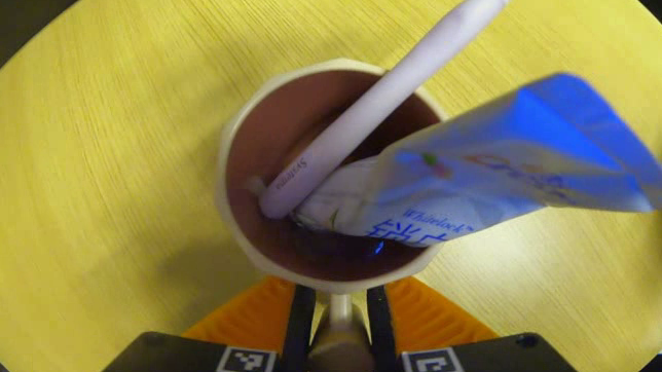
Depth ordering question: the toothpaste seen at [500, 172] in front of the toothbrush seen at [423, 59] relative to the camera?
yep
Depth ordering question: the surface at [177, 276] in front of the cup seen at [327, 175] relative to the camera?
nope
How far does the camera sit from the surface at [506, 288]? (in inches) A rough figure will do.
7 inches
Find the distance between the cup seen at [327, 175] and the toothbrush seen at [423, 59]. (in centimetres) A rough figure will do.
5 centimetres
